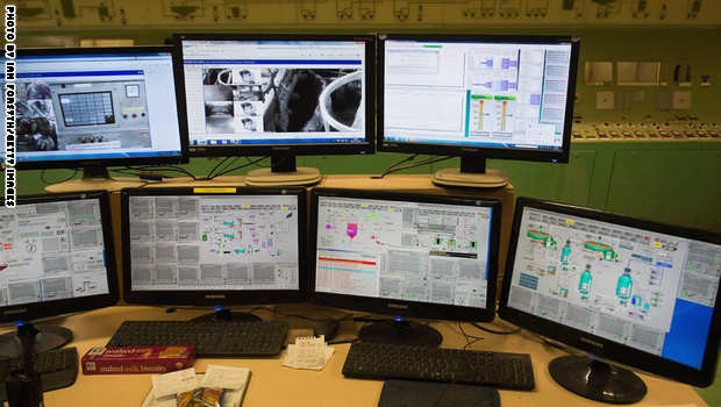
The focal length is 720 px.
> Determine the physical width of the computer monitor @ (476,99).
Looks like 0.49 meters.
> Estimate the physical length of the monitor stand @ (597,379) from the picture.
About 0.22 meters, I think.
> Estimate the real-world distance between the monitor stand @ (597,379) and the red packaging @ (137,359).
Roughly 1.04 meters in a straight line.
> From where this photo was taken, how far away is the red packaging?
Its depth is about 1.64 meters.
